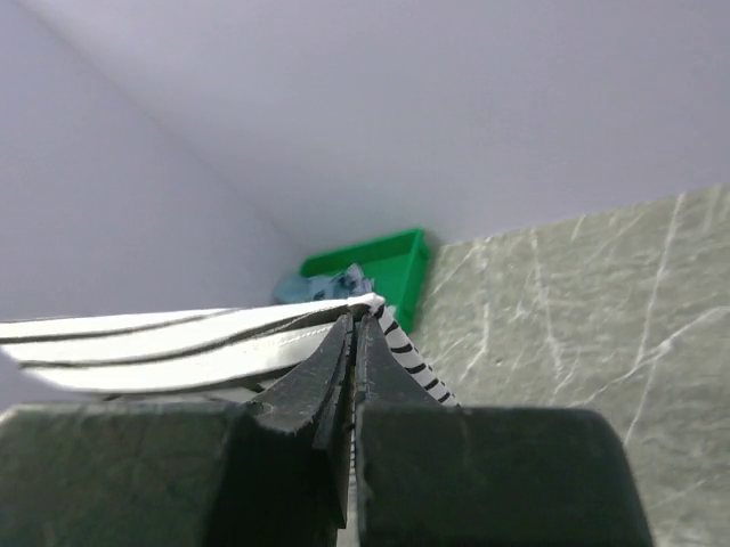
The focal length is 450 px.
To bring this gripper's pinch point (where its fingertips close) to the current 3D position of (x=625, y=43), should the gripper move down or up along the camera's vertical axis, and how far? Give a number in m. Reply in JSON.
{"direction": "up", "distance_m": 0.309}

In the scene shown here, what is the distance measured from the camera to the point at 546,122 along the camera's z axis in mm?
683

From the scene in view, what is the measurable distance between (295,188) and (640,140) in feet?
2.16

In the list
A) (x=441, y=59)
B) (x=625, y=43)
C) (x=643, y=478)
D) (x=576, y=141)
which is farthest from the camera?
(x=576, y=141)

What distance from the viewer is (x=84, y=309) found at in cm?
77.3

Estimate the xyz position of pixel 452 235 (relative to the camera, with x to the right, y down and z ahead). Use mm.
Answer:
(166, -78, 959)

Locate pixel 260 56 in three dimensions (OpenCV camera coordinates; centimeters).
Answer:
(-18.9, -35.7, 73.7)

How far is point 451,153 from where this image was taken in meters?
0.79

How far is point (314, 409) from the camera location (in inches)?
2.90

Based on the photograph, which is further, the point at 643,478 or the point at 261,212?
the point at 261,212

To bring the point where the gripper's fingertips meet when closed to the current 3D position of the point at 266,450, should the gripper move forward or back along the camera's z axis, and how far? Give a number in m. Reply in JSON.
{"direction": "back", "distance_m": 0.106}

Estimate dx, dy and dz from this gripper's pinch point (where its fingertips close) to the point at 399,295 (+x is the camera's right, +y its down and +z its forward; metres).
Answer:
(0.054, 0.028, 0.726)

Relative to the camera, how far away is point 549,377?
65.8 cm

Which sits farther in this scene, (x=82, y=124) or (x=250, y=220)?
(x=250, y=220)

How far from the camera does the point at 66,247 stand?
766 mm

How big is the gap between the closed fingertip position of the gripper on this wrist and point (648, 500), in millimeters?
530

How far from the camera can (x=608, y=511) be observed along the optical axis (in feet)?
0.10

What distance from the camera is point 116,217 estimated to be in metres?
0.84

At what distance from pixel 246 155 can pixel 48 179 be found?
354 millimetres

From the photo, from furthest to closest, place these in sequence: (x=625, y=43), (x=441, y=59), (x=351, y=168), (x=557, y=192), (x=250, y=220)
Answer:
(x=250, y=220)
(x=351, y=168)
(x=557, y=192)
(x=441, y=59)
(x=625, y=43)

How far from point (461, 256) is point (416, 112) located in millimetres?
314

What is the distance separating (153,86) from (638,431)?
0.98m

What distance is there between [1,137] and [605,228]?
1.01 meters

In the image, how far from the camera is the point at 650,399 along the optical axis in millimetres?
560

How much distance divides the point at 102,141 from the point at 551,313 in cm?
86.7

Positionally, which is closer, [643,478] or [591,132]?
[643,478]

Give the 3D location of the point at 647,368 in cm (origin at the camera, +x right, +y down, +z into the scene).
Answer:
(35.9, 12.7, 58.4)
